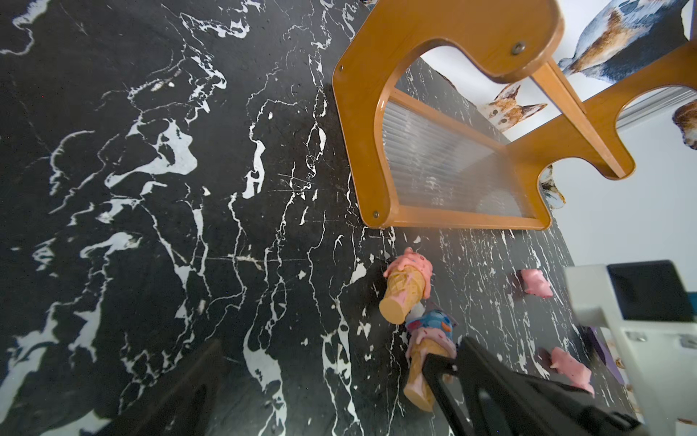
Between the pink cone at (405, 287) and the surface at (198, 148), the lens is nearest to the surface at (198, 148).
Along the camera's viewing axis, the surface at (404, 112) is 35.1 cm out.
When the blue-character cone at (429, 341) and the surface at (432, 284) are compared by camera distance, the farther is the surface at (432, 284).
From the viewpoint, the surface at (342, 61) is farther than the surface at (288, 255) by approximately 9.6 cm.
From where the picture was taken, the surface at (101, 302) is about 11.6 cm away.
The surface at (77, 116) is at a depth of 13.6 cm.
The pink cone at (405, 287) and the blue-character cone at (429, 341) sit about 4.5 cm from each other.
